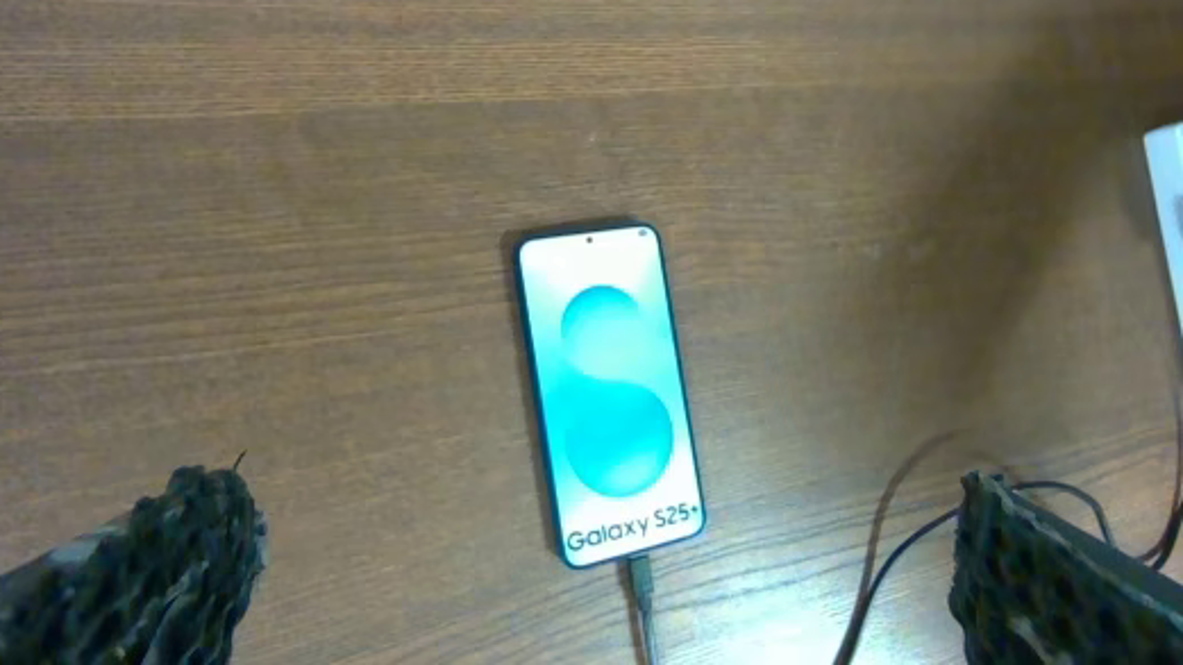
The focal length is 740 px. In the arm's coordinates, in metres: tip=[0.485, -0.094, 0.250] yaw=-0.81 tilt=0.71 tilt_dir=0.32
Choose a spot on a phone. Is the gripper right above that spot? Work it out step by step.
Phone: pixel (607, 373)
Going straight down, the gripper lands at: (422, 425)
Offset right in the picture ~ 0.086 m
Offset up in the picture ~ 0.025 m
Picture right, in the arm's axes = (cos(yaw), sin(yaw)) = (cos(-0.81), sin(-0.81)) = (0.689, -0.724)
Picture up, in the arm's axes = (-sin(yaw), cos(yaw)) = (0.724, 0.689)
Move = offset right * picture right + offset up * picture up = 0.086 * (0.689, -0.724) + 0.025 * (0.724, 0.689) = (0.077, -0.045) m
Target = tip + move = (0.485, -0.094) + (0.077, -0.045) = (0.562, -0.139) m
Distance to move = sqrt(0.077**2 + (-0.045)**2) = 0.089 m
Lined up (within 0.02 m)? 0.089 >= 0.02, so no
